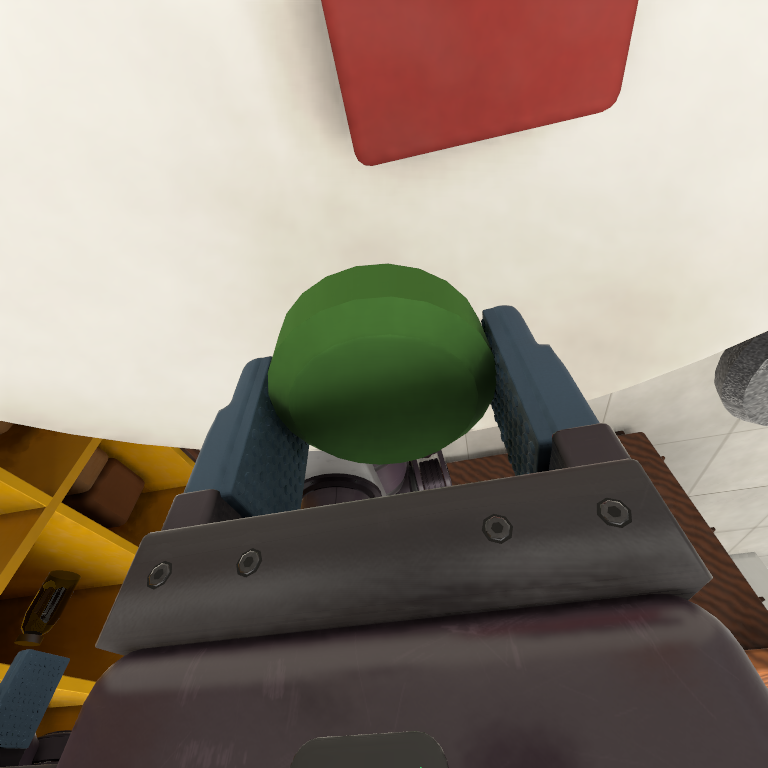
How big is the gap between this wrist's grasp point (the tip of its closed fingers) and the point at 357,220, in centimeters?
12.7

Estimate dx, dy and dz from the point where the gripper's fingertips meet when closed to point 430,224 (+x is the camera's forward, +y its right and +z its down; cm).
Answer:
(8.7, 2.7, -9.2)

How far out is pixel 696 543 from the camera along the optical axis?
49.07 inches

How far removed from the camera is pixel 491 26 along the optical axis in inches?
4.63

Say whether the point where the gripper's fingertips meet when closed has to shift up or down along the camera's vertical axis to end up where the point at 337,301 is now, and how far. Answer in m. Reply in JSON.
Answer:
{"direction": "up", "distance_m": 0.017}

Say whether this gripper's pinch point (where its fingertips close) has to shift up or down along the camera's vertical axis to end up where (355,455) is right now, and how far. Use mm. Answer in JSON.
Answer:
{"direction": "down", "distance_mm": 28}

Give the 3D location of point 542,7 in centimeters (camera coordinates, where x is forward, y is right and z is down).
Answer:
(11.5, 5.0, -11.8)

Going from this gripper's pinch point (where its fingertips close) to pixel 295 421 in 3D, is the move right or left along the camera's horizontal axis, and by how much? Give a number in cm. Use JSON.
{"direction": "left", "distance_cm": 2.8}

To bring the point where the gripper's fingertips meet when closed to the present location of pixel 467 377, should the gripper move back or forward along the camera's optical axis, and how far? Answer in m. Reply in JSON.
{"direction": "back", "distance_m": 0.030}

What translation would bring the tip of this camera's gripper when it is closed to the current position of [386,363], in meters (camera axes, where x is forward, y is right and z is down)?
(-0.035, 0.000, -0.002)

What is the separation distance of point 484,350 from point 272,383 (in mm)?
61

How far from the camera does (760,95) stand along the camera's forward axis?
0.594 feet

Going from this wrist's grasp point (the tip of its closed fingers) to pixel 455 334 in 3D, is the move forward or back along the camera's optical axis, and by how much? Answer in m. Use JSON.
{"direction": "back", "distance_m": 0.037}

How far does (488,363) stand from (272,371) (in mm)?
61

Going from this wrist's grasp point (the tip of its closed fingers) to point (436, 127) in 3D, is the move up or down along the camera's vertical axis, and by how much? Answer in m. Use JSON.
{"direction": "up", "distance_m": 0.092}

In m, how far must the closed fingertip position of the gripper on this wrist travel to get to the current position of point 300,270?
0.137

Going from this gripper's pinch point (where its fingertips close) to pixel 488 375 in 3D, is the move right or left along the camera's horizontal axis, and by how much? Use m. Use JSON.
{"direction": "right", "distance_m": 0.030}

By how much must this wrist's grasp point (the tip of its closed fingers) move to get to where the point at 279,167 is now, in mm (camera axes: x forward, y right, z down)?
(64, -56, -112)

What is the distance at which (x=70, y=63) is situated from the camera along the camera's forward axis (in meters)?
0.164

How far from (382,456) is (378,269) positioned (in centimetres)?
6.2
